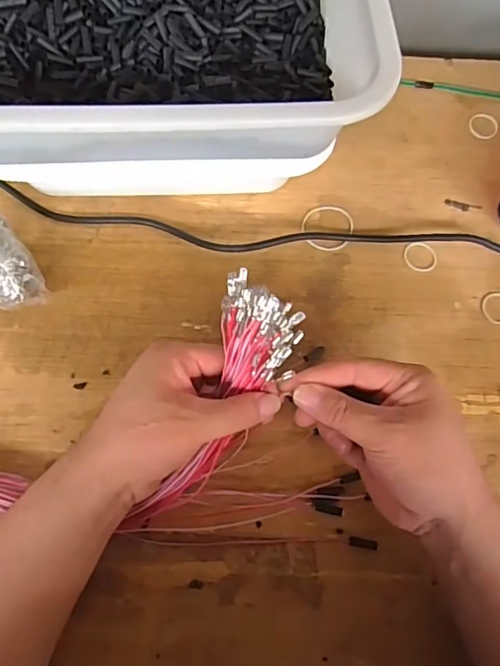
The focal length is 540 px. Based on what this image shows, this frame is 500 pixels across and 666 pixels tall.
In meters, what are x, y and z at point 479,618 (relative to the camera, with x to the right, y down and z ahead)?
(0.144, 0.179, 0.339)

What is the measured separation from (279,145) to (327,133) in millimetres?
35

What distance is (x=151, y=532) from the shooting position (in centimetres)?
40.4

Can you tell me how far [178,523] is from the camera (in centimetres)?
40.5

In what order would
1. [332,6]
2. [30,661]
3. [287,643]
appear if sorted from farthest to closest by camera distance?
1. [332,6]
2. [287,643]
3. [30,661]

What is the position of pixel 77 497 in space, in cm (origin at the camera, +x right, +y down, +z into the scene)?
(-10.5, 10.0, 33.1)

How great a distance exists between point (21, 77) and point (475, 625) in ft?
1.598

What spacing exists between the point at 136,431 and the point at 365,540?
0.196 m

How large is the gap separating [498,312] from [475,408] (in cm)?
9.0

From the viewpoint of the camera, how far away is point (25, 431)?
1.390 feet

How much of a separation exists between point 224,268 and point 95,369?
0.450 ft

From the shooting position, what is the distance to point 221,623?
0.384 m

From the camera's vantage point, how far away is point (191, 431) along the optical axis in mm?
329

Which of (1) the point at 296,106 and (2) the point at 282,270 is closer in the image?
(1) the point at 296,106

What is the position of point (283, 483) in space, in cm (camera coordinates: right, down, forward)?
(2.6, 11.6, 42.0)

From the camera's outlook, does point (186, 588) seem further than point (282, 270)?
No

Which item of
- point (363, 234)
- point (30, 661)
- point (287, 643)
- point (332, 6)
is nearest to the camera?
point (30, 661)

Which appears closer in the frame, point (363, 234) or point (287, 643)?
point (287, 643)

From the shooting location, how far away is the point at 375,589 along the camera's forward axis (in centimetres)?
39.6

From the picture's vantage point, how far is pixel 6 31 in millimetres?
398

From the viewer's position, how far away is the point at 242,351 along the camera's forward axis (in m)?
0.349

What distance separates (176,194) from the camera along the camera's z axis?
19.49 inches

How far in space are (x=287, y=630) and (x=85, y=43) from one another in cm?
45.7
